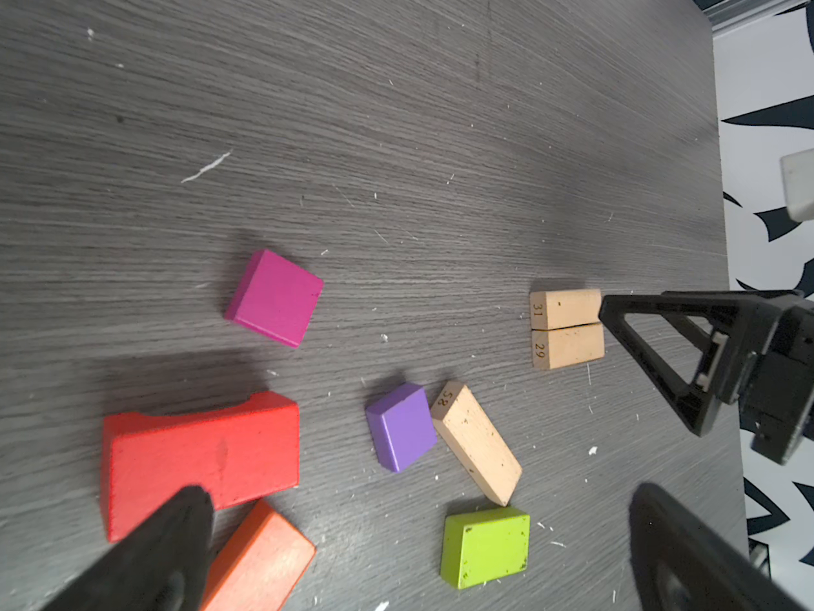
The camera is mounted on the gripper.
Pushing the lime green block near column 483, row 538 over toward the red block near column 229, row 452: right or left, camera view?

Left.

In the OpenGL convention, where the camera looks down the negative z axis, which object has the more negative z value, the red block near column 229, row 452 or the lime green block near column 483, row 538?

The lime green block.

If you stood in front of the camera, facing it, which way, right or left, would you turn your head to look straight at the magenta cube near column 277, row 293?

Right.

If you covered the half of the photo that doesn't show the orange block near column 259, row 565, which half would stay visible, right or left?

Left.

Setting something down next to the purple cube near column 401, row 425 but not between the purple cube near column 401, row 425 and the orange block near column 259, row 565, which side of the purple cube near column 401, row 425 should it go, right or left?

Right.

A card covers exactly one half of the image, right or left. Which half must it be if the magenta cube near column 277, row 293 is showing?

Right.

